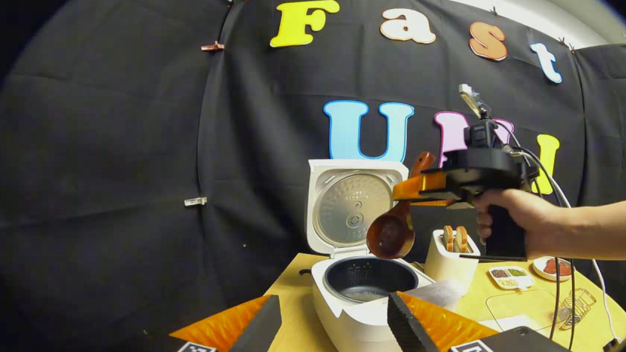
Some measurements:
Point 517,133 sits 68.0 centimetres from the camera.
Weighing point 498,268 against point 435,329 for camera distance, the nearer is point 435,329.
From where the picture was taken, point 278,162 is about 88.1 centimetres away.
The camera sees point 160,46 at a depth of 59.5 centimetres.
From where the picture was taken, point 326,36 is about 81.2 centimetres away.
